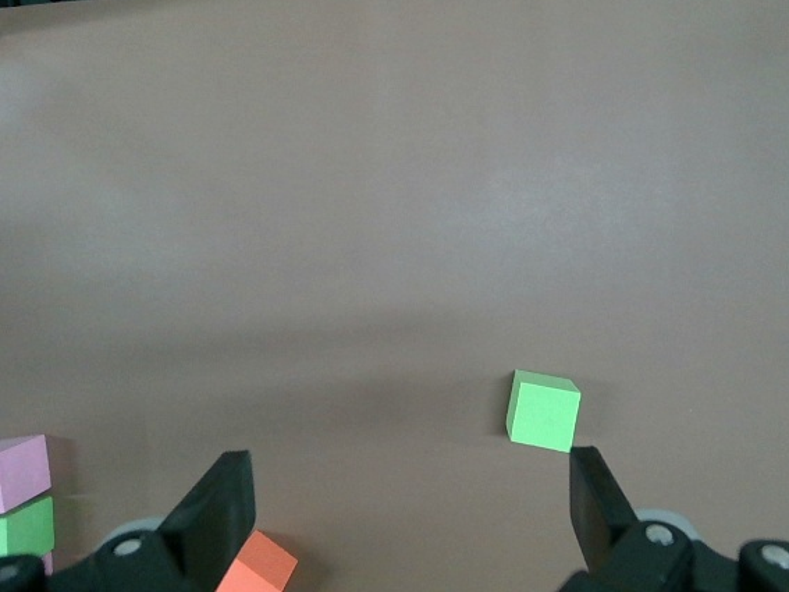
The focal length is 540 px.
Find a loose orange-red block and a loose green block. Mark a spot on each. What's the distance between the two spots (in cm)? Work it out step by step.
Loose orange-red block: at (258, 566), depth ≈ 54.3 cm
Loose green block: at (544, 413), depth ≈ 52.8 cm
Gap across the image ≈ 33.0 cm
Depth gap = 54.3 − 52.8 = 1.5 cm
Total distance = √(gap across the image² + depth gap²) = √(33.0² + 1.5²) = 33.0 cm
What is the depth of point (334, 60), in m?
0.588
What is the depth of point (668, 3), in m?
0.576
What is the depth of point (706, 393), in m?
0.577
